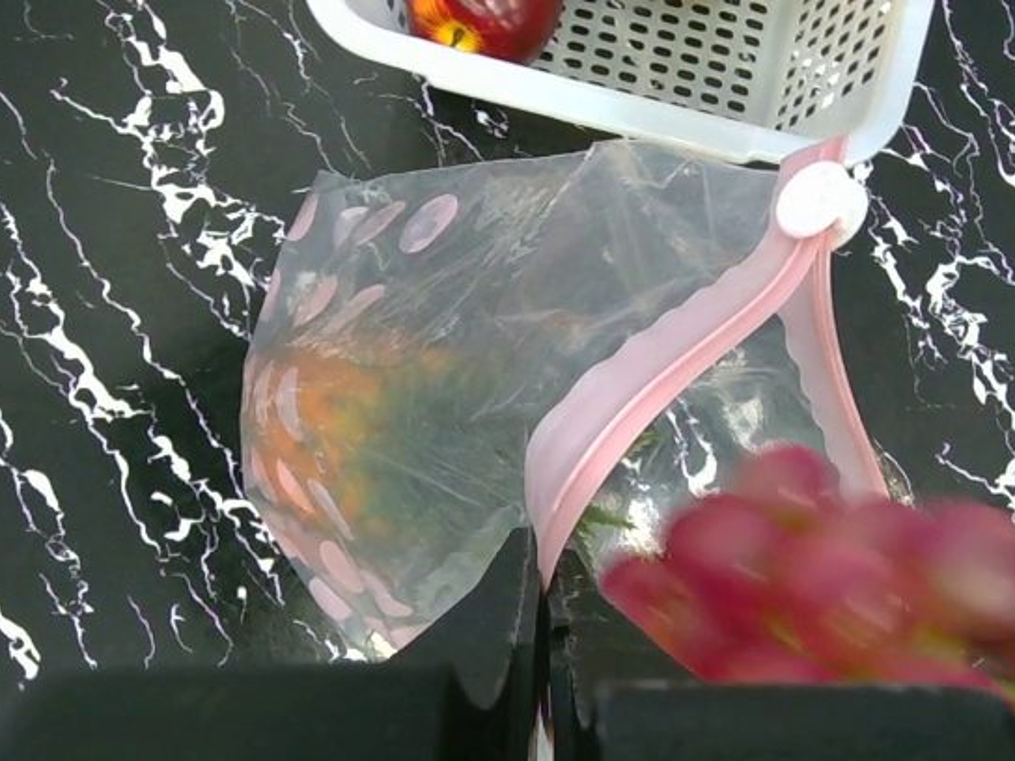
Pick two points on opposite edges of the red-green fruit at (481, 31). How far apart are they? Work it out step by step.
Physical size: about 6.8 cm
Edge pixels: (411, 31), (553, 31)
Apparent size = 553 - 411 = 142 px
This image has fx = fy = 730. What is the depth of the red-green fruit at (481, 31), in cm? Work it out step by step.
Distance from the camera = focal length * physical size / apparent size = 730 * 6.8 / 142 = 35.0 cm
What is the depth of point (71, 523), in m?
0.396
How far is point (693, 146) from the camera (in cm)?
30.7
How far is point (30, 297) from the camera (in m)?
0.392
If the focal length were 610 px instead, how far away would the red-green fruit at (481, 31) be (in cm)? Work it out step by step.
Distance from the camera = focal length * physical size / apparent size = 610 * 6.8 / 142 = 29.2 cm
